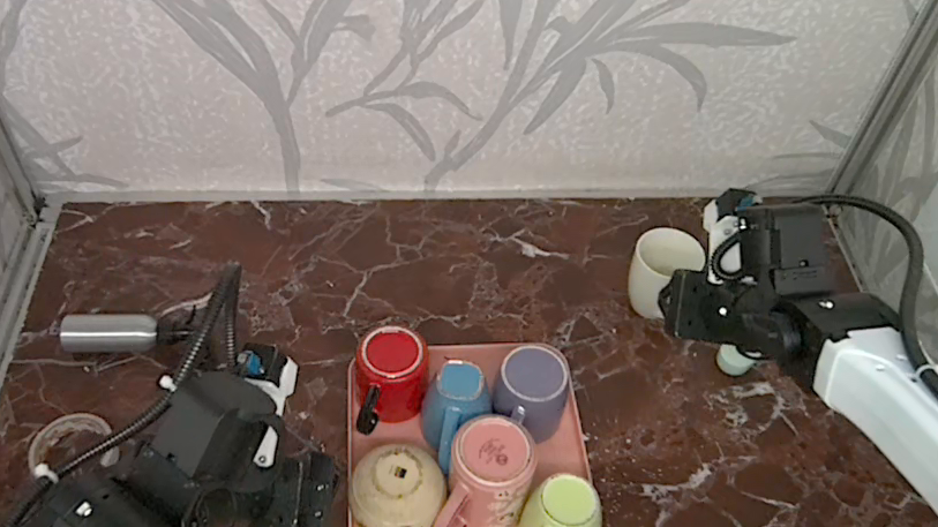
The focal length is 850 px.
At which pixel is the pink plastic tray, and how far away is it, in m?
(564, 452), 0.982 m
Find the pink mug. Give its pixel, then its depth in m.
(493, 451), 0.854 m
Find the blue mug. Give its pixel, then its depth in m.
(458, 389), 0.910 m
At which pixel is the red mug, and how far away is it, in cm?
(391, 358), 96.1 cm
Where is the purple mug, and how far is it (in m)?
(533, 377), 0.946 m
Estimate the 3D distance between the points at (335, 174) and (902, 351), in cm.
82.5
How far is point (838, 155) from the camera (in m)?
1.23
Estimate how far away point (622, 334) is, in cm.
109.0
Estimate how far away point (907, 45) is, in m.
1.08
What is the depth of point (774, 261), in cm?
69.1
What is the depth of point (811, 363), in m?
0.63
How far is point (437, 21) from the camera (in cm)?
107.1
